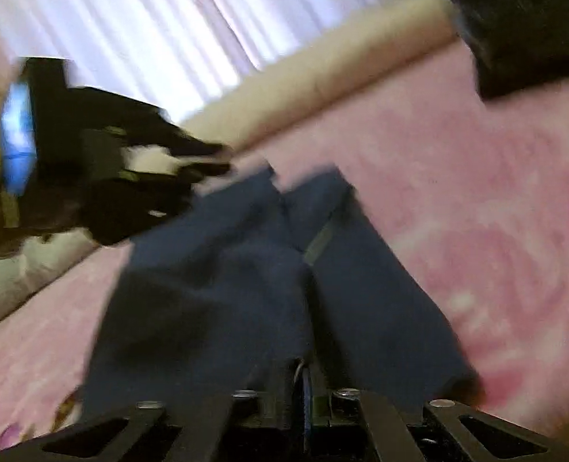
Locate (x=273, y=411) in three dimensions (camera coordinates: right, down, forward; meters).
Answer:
(-0.003, 0.041, 0.092)

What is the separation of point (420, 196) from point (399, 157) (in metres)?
0.102

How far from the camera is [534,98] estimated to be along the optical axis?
0.409m

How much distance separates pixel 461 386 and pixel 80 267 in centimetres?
89.4

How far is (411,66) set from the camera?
78.5 centimetres

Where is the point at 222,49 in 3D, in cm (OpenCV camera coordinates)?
(-28.7, -83.7, 183.7)

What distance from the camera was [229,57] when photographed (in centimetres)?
185.7

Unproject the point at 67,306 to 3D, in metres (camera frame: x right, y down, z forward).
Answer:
(-0.387, 0.127, 0.684)

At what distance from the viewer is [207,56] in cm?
184.4

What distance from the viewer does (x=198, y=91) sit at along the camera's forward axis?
191.0cm

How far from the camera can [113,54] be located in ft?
5.874

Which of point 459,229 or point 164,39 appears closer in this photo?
point 459,229

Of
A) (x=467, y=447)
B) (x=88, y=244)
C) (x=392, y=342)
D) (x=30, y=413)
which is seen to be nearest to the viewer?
(x=467, y=447)

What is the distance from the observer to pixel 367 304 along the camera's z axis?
0.764 ft

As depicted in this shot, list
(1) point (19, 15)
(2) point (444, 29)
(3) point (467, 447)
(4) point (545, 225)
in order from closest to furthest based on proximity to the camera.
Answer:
(3) point (467, 447) → (4) point (545, 225) → (2) point (444, 29) → (1) point (19, 15)

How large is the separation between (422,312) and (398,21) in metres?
0.718

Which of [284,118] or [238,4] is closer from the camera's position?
[284,118]

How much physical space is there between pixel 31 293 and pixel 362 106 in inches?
35.64

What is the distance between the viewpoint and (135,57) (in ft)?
5.939

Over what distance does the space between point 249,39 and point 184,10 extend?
33.5 cm

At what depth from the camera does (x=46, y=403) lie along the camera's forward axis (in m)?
0.402

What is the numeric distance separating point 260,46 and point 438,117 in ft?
5.114

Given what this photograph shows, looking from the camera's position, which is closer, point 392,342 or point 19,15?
point 392,342
